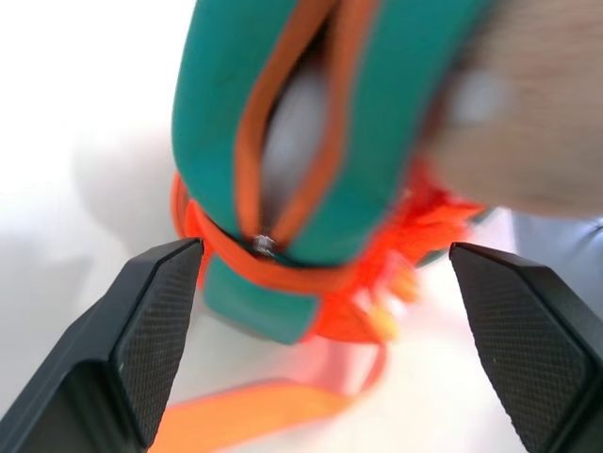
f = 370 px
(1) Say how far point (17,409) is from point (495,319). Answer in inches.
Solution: about 3.6 inches
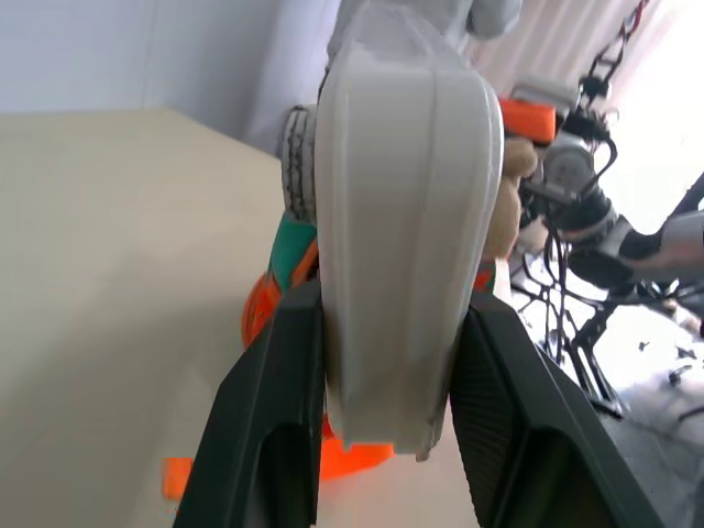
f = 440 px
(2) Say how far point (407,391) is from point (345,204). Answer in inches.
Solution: about 1.5 inches
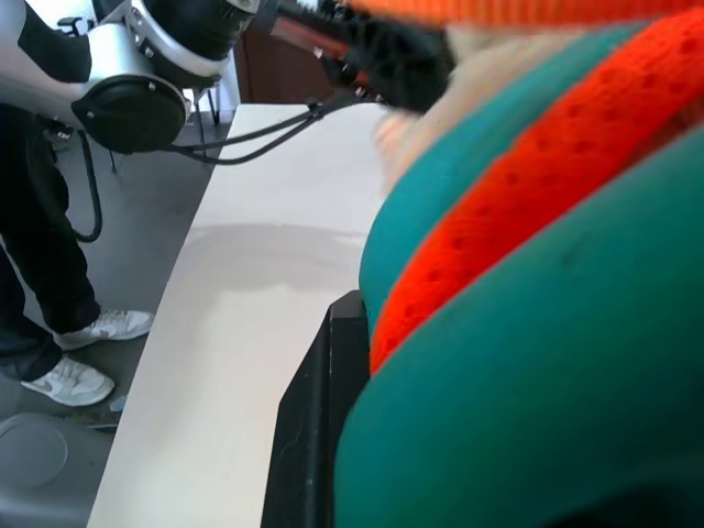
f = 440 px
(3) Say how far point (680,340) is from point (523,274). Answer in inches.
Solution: about 0.7 inches
